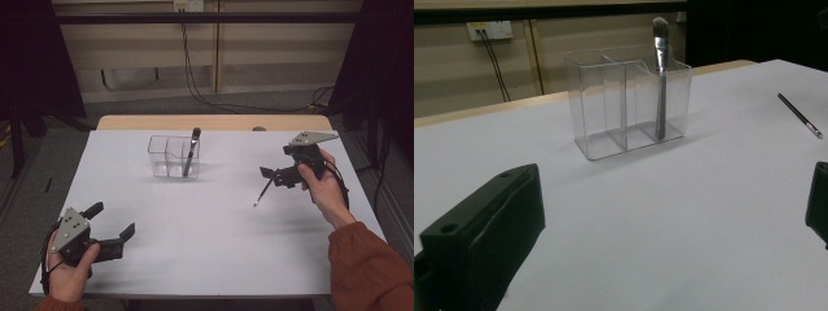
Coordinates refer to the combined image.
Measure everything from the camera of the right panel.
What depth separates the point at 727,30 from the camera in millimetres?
1430

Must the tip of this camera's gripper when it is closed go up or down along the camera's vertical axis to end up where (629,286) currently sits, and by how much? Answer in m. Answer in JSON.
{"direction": "down", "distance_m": 0.078}

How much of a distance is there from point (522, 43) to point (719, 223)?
1408 millimetres

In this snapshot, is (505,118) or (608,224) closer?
(608,224)

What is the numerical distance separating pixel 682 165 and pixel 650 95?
0.08 m

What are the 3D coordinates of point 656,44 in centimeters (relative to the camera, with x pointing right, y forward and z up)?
(4.2, 32.4, 12.9)

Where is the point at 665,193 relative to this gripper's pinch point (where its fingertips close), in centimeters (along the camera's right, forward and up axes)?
(2.1, 14.5, -2.8)

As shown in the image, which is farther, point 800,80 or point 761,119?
point 800,80

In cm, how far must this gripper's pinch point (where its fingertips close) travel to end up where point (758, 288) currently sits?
12.3

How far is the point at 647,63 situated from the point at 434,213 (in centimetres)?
25.9

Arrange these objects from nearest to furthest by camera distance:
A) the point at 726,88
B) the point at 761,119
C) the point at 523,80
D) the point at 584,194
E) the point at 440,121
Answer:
1. the point at 584,194
2. the point at 761,119
3. the point at 440,121
4. the point at 726,88
5. the point at 523,80

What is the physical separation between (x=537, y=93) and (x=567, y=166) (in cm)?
133.7

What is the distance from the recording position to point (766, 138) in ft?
1.11

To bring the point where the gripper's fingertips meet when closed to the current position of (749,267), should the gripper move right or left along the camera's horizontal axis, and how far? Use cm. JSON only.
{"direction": "right", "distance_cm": 6.9}

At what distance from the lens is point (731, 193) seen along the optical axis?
0.25m

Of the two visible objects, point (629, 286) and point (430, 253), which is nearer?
point (430, 253)

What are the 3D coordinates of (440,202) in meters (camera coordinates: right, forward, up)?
(-0.155, 0.258, -0.041)

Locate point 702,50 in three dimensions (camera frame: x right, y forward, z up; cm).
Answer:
(43.7, 145.2, 55.3)

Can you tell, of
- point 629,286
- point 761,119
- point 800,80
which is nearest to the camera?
point 629,286

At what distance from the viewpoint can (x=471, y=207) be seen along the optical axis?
0.07 m

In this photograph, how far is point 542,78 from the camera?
1516 millimetres

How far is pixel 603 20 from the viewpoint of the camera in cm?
153.8

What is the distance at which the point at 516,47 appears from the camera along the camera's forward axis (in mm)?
1375

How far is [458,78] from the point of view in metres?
1.30

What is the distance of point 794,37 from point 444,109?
5.118ft

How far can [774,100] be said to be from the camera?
1.452 ft

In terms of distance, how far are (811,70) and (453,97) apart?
138.2 centimetres
